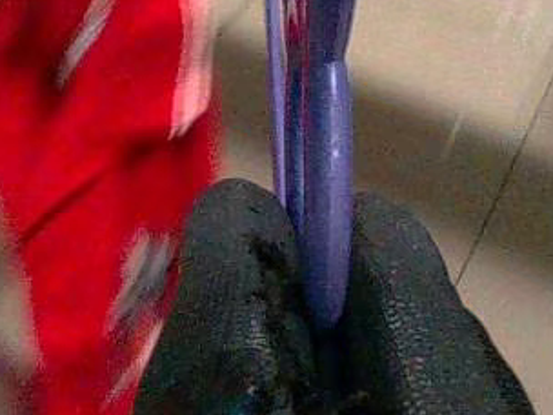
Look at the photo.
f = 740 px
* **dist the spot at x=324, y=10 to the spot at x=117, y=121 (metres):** 0.282
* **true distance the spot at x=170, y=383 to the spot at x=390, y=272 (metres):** 0.024
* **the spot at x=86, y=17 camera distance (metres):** 0.332
